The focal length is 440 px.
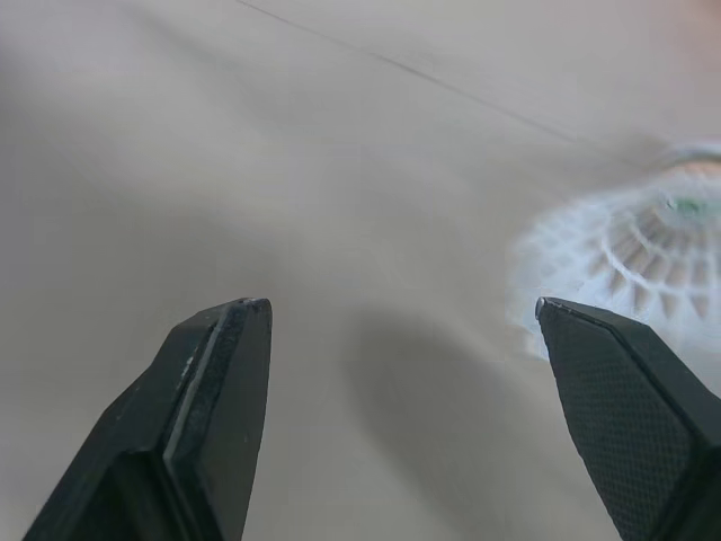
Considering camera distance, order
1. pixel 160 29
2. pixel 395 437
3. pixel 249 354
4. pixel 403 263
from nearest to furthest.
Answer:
pixel 249 354 < pixel 395 437 < pixel 403 263 < pixel 160 29

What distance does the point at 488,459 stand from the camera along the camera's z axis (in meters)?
0.101

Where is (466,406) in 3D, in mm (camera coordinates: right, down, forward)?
(26, 33, 110)

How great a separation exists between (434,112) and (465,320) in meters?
0.089

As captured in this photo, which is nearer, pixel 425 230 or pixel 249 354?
pixel 249 354

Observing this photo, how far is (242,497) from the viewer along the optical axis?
2.70 inches

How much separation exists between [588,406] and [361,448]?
0.170 feet

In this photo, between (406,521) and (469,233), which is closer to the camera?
(406,521)

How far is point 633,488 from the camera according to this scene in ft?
0.217

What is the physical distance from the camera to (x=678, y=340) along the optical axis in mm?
124

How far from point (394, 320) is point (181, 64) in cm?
14.6

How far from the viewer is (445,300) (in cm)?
12.8

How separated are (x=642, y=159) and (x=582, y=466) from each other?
116 millimetres

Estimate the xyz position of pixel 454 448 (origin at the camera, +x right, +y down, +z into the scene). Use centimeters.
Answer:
(2.2, 4.1, 10.4)

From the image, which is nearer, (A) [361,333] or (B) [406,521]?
(B) [406,521]

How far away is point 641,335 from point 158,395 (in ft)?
0.247

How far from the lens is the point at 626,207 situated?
0.486ft

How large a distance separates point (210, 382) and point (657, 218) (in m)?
0.149

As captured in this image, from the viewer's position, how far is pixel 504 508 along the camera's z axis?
3.66 inches

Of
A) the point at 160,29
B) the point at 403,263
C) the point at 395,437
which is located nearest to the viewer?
the point at 395,437

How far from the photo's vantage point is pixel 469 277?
0.435 ft

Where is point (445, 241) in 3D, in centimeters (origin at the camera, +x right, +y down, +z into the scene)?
(2.6, -1.0, 13.9)

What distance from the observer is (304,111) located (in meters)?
0.171
